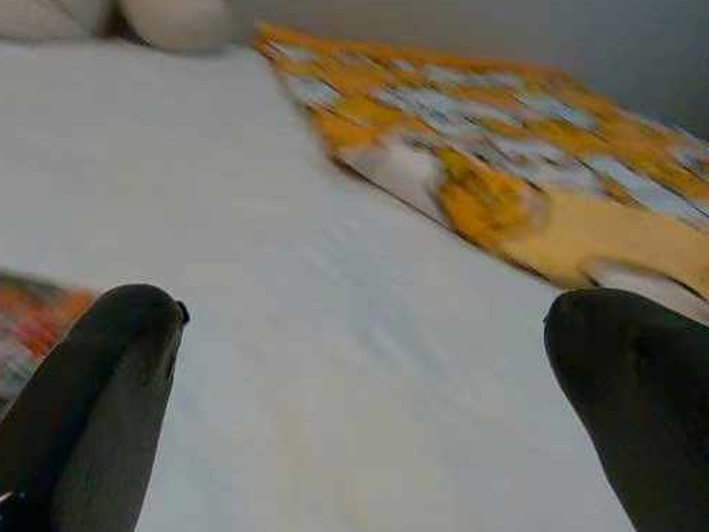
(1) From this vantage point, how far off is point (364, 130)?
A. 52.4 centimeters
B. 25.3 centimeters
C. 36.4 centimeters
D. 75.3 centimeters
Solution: D. 75.3 centimeters
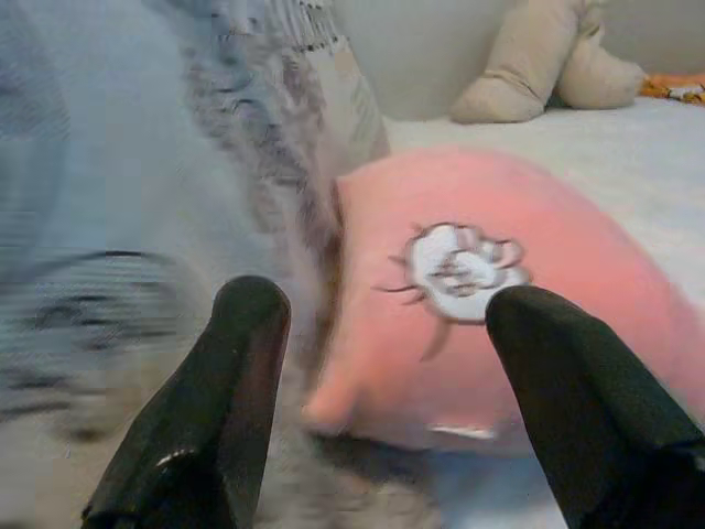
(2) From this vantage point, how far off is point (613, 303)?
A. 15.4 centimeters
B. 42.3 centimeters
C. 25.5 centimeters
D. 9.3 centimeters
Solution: C. 25.5 centimeters
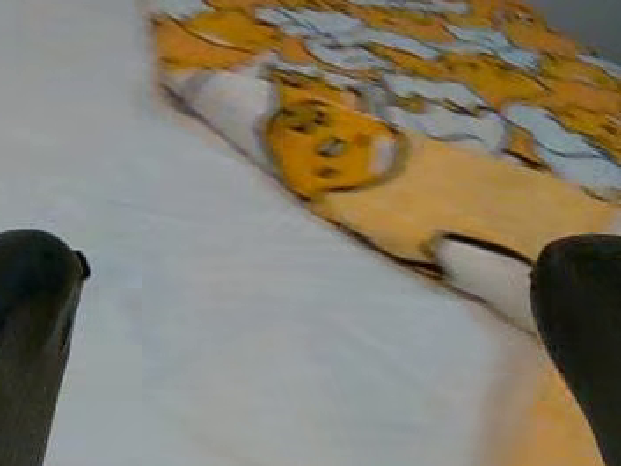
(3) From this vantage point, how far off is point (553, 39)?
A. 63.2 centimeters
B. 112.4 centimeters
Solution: B. 112.4 centimeters
